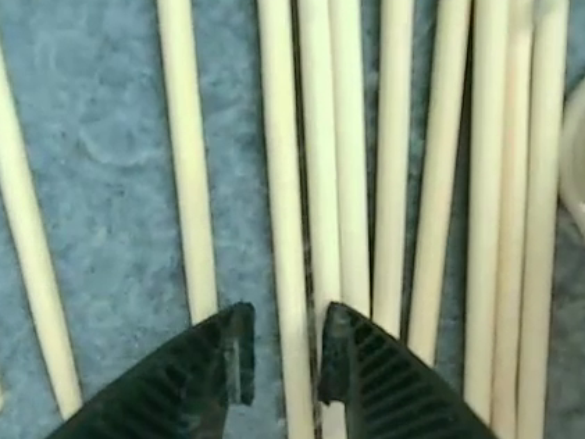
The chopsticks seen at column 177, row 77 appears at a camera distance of 11 centimeters.
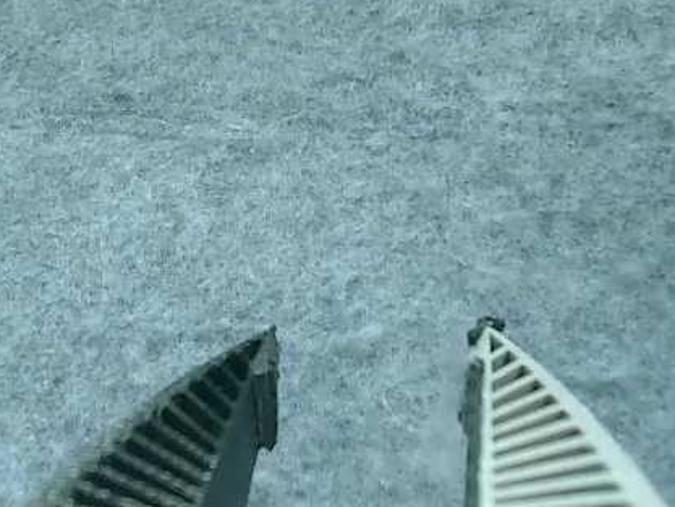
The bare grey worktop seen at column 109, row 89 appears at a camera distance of 22 centimeters.
